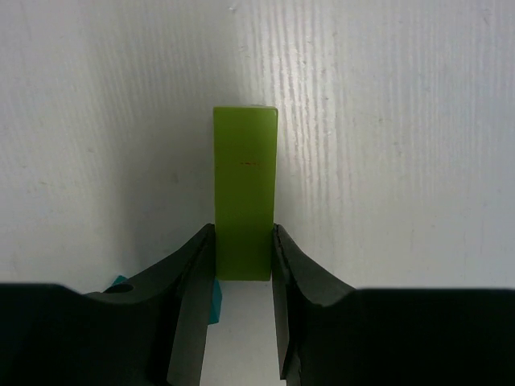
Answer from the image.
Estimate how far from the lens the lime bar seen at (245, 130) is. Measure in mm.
123 mm.
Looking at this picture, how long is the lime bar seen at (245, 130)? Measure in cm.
7.4 cm.
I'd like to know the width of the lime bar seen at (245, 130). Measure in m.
0.024 m.
